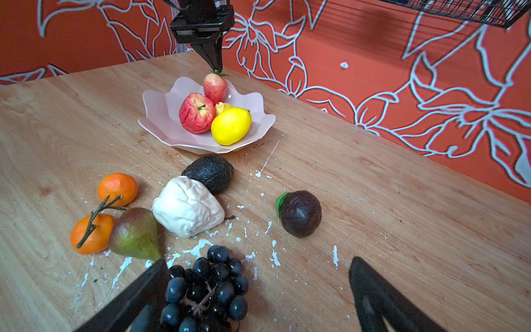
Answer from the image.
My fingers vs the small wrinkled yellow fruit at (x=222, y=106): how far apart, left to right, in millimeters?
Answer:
Left: 83 millimeters
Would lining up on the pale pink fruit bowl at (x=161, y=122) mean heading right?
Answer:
No
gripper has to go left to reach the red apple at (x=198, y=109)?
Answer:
Yes
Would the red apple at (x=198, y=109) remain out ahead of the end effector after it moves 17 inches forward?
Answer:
No
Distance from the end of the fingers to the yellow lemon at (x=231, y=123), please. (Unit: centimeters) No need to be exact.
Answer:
28 centimeters
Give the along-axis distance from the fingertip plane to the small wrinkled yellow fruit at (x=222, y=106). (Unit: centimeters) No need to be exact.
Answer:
34 centimeters
